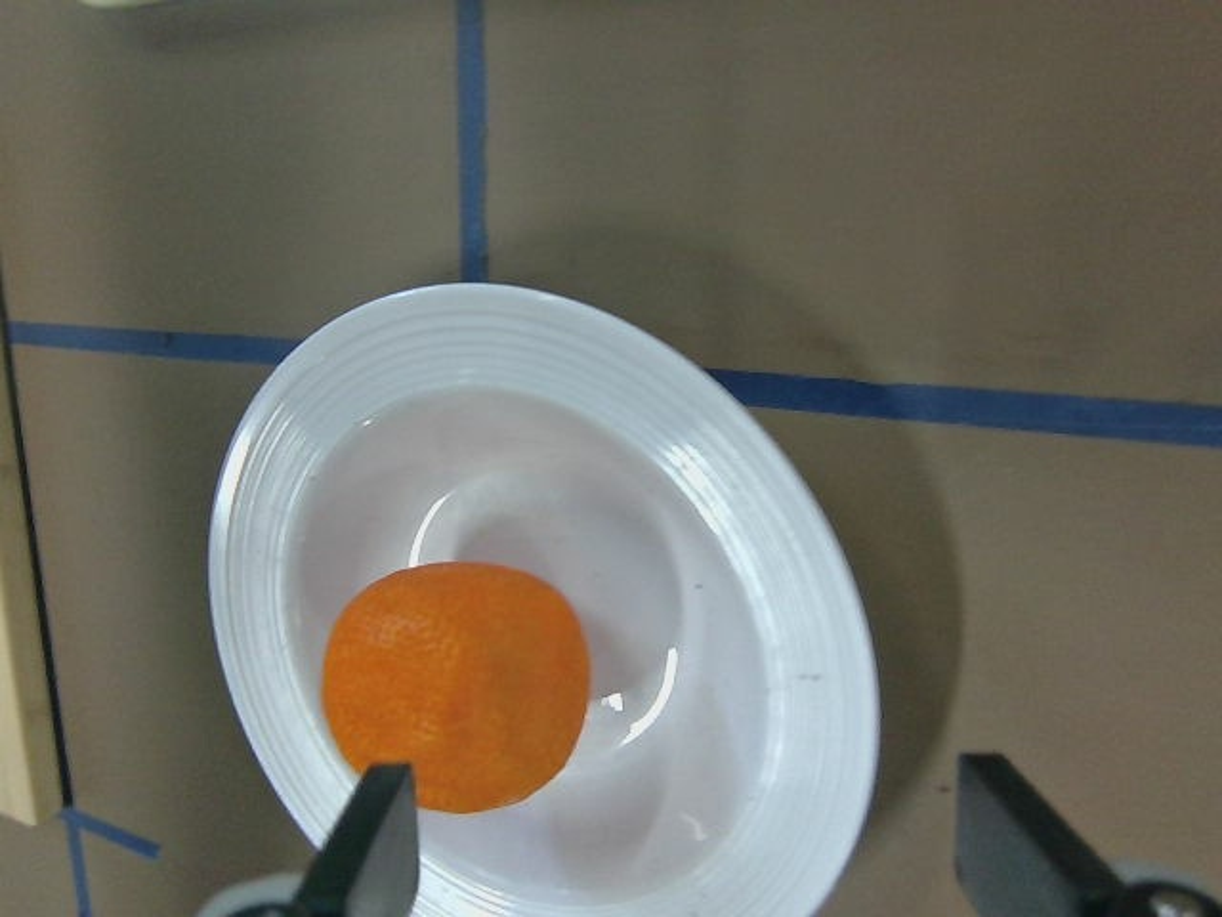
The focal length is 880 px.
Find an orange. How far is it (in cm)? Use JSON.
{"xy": [455, 667], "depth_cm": 23.4}
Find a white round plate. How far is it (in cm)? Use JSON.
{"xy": [461, 421], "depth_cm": 27.1}
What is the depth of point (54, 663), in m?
0.413
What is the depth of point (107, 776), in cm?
41.3
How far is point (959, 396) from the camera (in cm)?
22.9
